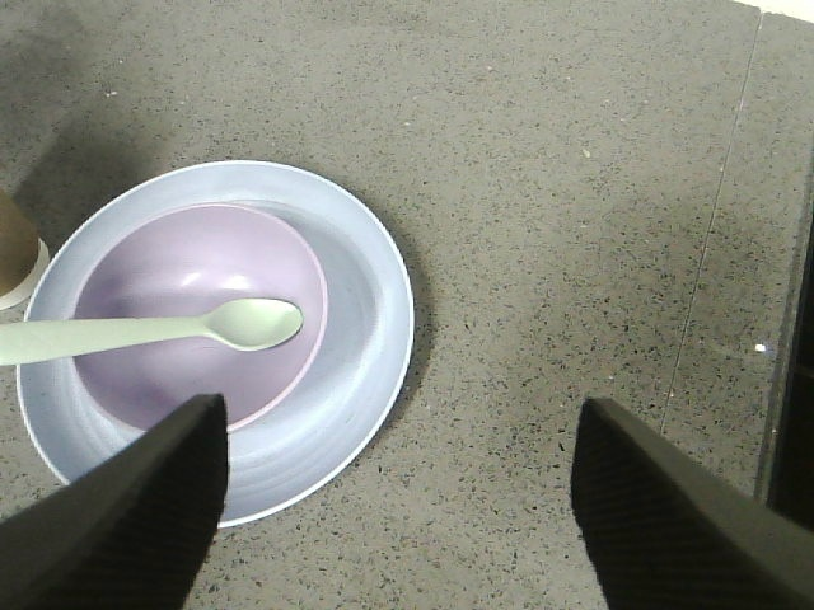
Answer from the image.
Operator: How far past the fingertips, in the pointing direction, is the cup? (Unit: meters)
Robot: about 0.269 m
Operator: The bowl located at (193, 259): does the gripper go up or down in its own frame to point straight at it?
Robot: down
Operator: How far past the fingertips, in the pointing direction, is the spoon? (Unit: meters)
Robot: about 0.231 m
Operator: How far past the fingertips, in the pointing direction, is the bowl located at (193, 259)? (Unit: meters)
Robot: about 0.260 m
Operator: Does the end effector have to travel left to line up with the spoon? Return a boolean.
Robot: true
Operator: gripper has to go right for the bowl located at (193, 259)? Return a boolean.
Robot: false
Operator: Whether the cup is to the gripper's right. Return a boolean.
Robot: false
